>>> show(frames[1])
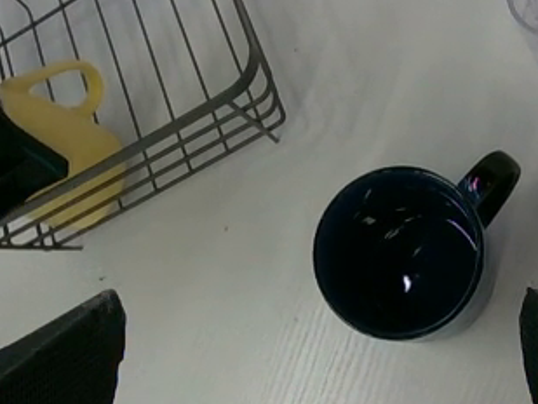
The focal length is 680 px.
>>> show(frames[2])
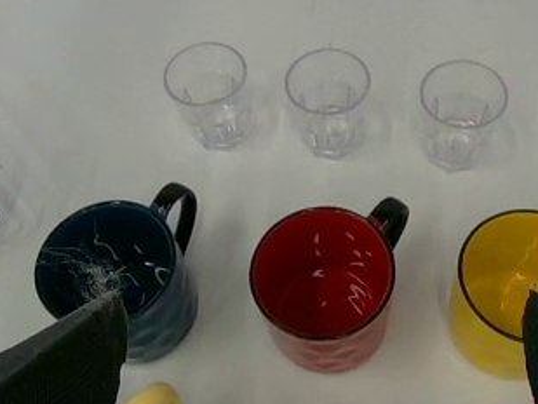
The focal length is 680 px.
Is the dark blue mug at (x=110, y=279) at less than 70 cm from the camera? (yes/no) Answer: Yes
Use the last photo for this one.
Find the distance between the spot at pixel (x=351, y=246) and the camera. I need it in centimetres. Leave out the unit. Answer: 44.9
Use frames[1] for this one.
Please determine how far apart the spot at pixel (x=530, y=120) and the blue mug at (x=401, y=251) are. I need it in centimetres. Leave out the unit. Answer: 11.4
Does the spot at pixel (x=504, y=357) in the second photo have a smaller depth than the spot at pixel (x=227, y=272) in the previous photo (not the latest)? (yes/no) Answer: Yes
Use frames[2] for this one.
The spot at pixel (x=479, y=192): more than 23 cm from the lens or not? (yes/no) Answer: Yes
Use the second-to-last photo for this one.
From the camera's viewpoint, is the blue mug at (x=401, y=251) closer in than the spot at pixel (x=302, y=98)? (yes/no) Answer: Yes
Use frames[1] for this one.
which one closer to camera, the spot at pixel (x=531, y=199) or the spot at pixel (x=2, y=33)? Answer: spot at pixel (x=531, y=199)
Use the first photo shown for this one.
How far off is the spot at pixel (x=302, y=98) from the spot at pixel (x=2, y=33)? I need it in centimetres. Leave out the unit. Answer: 29.4
